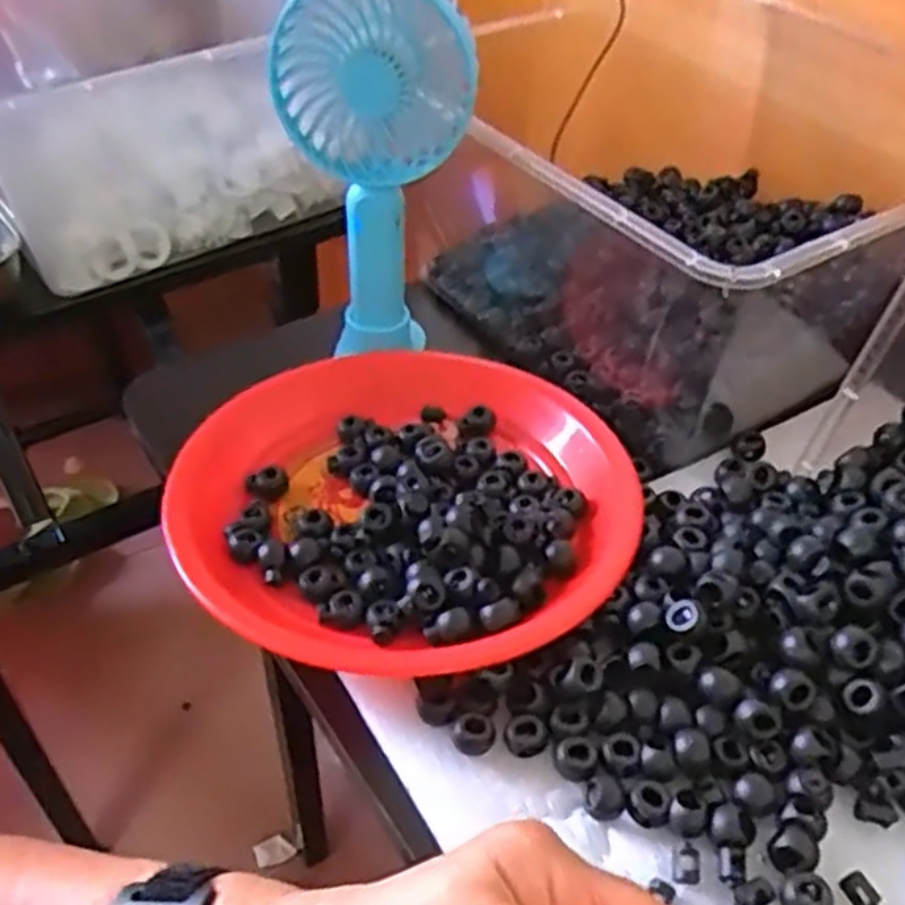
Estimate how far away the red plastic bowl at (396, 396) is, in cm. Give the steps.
Edge pixels: (160, 512), (644, 512)
Physical size: about 24.6 cm
Size in the image = 644 - 160 = 484 px
Focal length: about 900 px
Depth = focal length * physical size / size in the image = 900 * 24.6 / 484 = 45.7 cm
